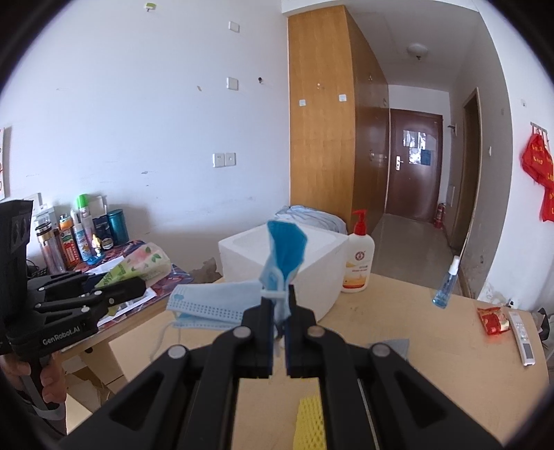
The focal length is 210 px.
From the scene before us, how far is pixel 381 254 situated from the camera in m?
2.22

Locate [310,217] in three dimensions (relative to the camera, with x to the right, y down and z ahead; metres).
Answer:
(0.260, -0.144, 1.696)

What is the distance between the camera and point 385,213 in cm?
370.7

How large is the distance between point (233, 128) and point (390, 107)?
11.023 feet

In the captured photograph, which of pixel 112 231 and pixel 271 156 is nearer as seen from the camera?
pixel 112 231

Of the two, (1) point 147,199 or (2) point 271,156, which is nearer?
(1) point 147,199

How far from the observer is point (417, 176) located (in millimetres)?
3142

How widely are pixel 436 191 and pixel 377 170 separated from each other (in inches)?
67.92

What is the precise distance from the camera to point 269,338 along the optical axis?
0.269 ft

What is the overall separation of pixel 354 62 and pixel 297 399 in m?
2.00

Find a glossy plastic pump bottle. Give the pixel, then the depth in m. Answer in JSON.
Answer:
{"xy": [358, 263], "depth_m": 0.444}

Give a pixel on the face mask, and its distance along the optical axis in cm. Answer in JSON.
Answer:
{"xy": [282, 263], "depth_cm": 10.1}

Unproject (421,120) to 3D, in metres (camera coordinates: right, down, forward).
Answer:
(2.567, -2.063, 2.720)

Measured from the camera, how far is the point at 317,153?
1.65 meters

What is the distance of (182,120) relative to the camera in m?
0.93

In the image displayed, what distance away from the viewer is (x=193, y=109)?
0.96 metres

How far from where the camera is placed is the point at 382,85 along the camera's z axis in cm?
230.4

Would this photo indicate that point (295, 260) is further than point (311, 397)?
No

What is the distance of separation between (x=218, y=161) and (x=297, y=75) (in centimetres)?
112.2
